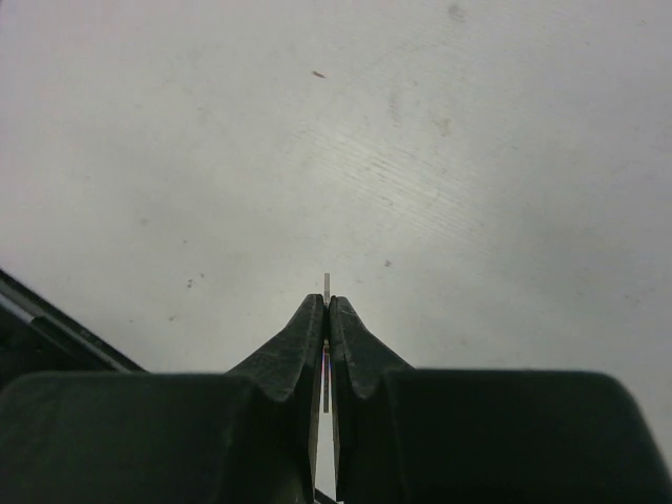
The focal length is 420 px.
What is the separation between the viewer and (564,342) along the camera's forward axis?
334 millimetres

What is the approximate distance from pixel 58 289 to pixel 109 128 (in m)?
0.189

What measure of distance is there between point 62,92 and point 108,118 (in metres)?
0.068

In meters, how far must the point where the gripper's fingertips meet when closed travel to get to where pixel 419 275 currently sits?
0.225

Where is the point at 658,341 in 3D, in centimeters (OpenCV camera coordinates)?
(25.3, 7.1, 31.8)

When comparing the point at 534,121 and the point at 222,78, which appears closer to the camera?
the point at 534,121

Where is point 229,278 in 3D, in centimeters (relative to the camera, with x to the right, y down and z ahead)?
(-10.2, 2.8, 40.6)

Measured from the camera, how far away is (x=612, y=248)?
32.4cm

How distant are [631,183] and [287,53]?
313 millimetres

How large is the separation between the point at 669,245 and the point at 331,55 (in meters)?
0.319

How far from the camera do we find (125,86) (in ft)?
1.402

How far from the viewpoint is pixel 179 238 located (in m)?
0.419

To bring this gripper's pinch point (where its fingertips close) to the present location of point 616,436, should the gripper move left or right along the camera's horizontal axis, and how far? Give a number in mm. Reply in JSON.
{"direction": "right", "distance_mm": 24}

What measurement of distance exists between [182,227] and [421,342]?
25.9cm

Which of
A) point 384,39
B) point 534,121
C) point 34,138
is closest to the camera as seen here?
point 534,121

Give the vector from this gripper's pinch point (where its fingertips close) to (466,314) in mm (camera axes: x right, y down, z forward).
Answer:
(116, 36, 203)

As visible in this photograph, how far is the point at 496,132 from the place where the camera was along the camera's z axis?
0.342 metres

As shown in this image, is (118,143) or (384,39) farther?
(118,143)

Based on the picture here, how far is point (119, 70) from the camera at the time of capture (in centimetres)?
42.8

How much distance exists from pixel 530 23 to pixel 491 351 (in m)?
0.272

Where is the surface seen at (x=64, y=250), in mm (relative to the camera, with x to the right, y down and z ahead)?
(-299, 0, 455)

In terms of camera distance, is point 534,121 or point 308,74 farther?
point 308,74

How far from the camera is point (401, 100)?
360 mm

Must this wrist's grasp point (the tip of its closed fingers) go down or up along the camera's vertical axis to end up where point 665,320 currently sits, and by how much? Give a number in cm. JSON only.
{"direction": "down", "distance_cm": 3.6}

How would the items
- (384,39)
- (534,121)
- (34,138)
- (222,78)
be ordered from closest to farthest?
(534,121) < (384,39) < (222,78) < (34,138)

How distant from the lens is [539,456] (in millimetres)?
30

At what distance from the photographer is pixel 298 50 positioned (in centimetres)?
38.1
